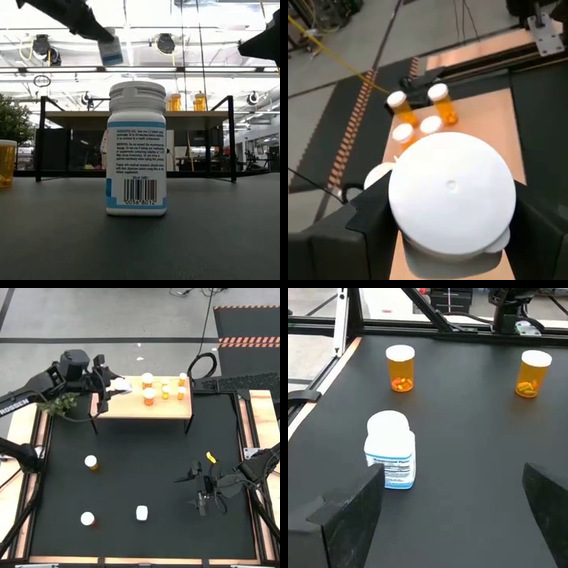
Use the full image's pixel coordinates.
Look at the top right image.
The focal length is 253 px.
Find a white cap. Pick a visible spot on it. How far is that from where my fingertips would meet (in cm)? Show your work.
Where the fingertips would meet: pixel (446, 186), depth: about 11.0 cm
White cap: pixel (451, 193), depth: about 7.5 cm
Forward = object depth - fingertip depth = 7.5 - 11.0 = -3.5 cm
Right of the fingertips: about -0.2 cm
Down from the fingertips: about -0.4 cm
Distance = sqrt(forward^2 + right^2 + down^2) = sqrt((-3.5)^2 + (-0.2)^2 + (-0.4)^2) = 3.5 cm
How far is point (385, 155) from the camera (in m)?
0.387
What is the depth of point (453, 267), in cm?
8.7
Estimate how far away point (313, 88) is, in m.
3.044
